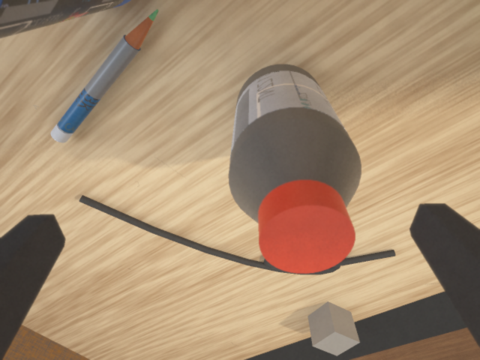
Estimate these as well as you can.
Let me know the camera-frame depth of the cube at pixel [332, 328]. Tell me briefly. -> 27.7 centimetres or so.
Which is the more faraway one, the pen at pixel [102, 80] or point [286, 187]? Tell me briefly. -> The pen at pixel [102, 80].
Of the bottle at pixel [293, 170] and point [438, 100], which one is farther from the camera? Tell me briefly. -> Point [438, 100] is the farther one.
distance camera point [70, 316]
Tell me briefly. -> It's roughly 32.8 centimetres from the lens.
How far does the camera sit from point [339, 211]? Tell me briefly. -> Its depth is about 9.0 centimetres.
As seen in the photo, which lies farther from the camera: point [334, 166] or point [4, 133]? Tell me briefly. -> Point [4, 133] is further.
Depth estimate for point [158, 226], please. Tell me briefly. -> Point [158, 226] sits about 24.9 centimetres away.
